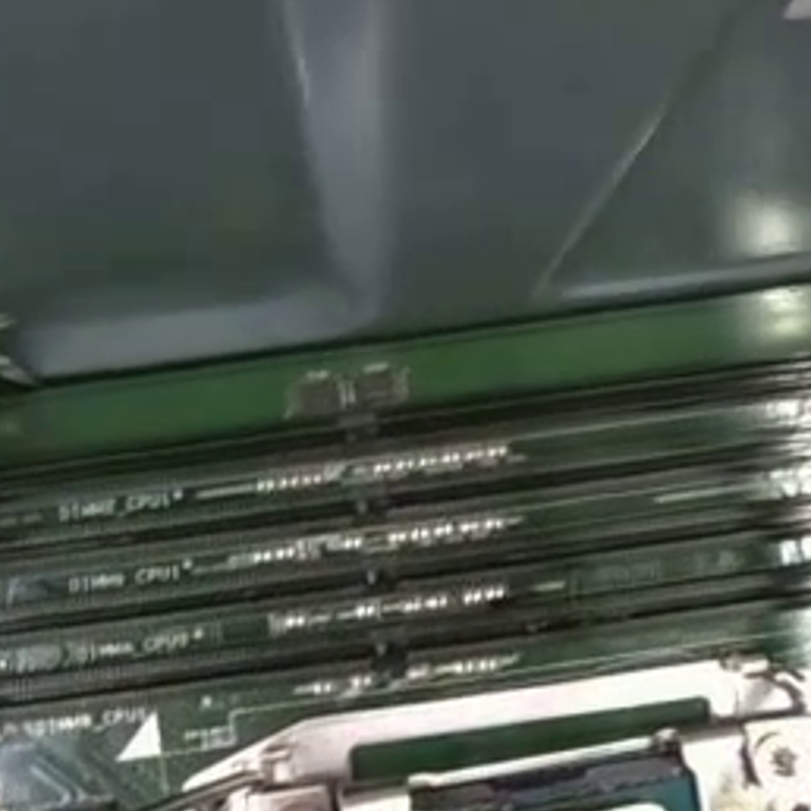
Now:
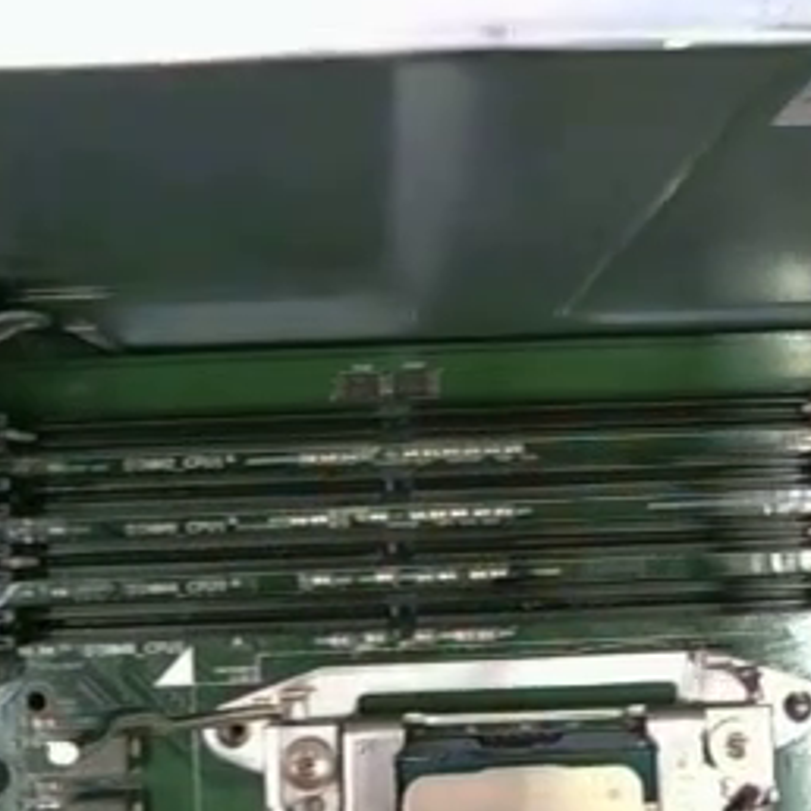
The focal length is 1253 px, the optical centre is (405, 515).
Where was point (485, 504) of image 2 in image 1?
[472, 517]
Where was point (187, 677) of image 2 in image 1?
[153, 747]
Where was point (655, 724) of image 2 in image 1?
[690, 747]
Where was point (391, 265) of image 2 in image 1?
[330, 248]
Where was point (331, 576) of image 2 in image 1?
[306, 616]
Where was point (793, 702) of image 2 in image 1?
out of view
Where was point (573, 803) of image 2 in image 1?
out of view
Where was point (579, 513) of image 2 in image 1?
[580, 516]
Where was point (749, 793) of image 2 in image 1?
out of view
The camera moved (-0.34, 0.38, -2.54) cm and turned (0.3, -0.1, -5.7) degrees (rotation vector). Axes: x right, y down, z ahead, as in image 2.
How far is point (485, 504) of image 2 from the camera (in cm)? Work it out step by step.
Same point in image 1: (472, 517)
Lens distortion: small
Corrected for the turn = (472, 517) rotated by (-0.3, 0.1, 5.7) degrees = (473, 530)
Parallax in y = 530 − 504 = 26 px
Pixels from centre = 530 − 515 = 15 px
Depth = (focal length × move down − pixels from centre × move ahead) ÷ parallax = (1253 × 0.38 − 15 × (-2.54)) ÷ 26 = (476.14 − (-38.1)) ÷ 26 = 514.24 ÷ 26 = 19.8 cm
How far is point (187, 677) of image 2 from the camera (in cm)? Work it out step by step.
Same point in image 1: (153, 747)
Lens distortion: small
Corrected for the turn = (153, 747) rotated by (-0.3, 0.1, 5.7) degrees = (133, 728)
Parallax in x = 133 − 187 = -54 px
Pixels from centre = 133 − 405 = -272 px
Depth = (focal length × move right − pixels from centre × move ahead) ÷ parallax = (1253 × (-0.34) − (-272) × (-2.54)) ÷ (-54) = (-426.02 − 690.88) ÷ (-54) = -1116.9 ÷ (-54) = 20.7 cm
